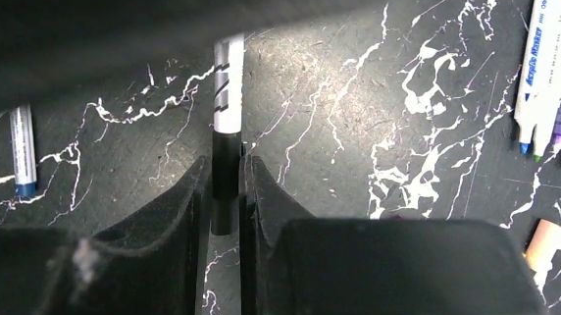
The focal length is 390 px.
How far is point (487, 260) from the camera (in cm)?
3.3
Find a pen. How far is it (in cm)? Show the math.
Pixel: (22, 126)
Edge pixels: (20, 107), (27, 197)
Span in the image = √((27 − 20)² + (197 − 107)²) = 90 px
Real span ≈ 5.2 cm
Distance = focal length × real span / span in the image = 390 × 5.2 / 90 = 22.5 cm
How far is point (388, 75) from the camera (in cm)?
22.4
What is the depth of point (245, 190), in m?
0.103
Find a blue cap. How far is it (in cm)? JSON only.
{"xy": [24, 189], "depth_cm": 21.8}
